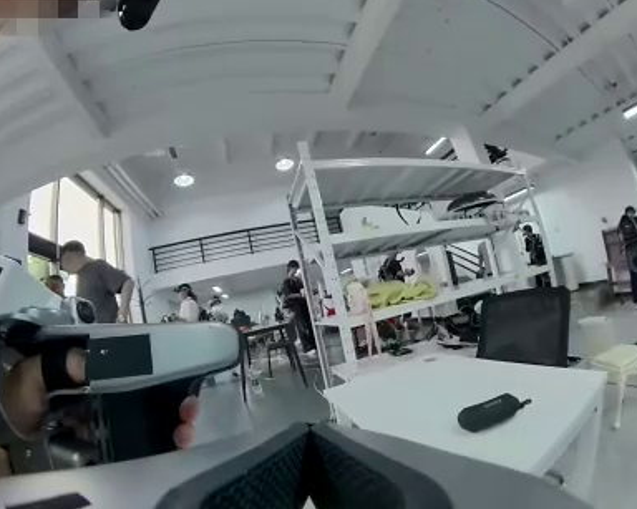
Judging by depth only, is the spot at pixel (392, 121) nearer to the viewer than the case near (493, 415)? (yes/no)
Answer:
No
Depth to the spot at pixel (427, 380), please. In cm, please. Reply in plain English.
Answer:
Measured from the camera, the spot at pixel (427, 380) is 81.6 cm away.
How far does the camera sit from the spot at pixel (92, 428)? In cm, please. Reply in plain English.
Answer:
From where the picture was taken, the spot at pixel (92, 428) is about 9.6 cm away.
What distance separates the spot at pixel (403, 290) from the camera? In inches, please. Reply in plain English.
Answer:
The spot at pixel (403, 290) sits 53.9 in from the camera.
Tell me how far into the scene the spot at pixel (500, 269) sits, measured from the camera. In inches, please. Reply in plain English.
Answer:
In this image, the depth of the spot at pixel (500, 269) is roughly 88.1 in.
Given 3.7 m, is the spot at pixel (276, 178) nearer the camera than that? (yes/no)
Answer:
No
